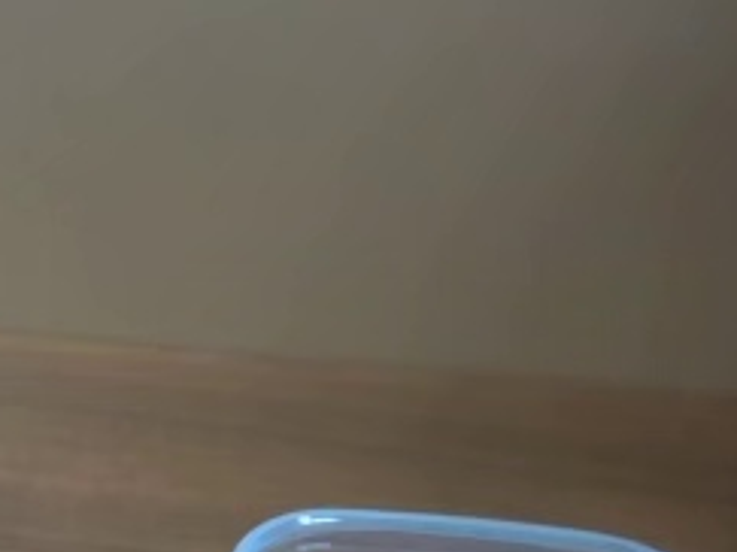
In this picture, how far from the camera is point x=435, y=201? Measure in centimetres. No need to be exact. 61 centimetres.
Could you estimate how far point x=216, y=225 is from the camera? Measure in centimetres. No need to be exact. 60 centimetres.
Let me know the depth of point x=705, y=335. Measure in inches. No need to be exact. 26 inches.
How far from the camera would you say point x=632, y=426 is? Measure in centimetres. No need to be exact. 61 centimetres.
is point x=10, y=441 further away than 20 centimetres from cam Yes.
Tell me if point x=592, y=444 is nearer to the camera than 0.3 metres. No.
